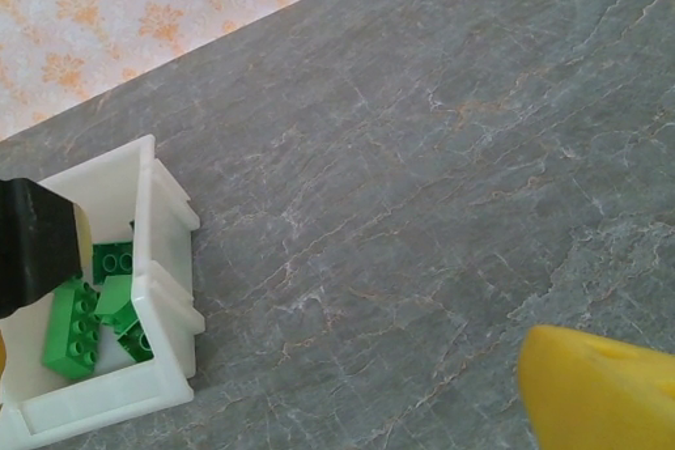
Along the approach axis, how far is the small square green plastic brick near <71, 339> ahead of the jaws?
[A] 0.07 m
[B] 0.11 m
[C] 0.04 m
[D] 0.19 m
[D]
Left/right offset of the small square green plastic brick near <71, 339> with respect to the end effector?
[A] right by 0.13 m
[B] left by 0.13 m
[B]
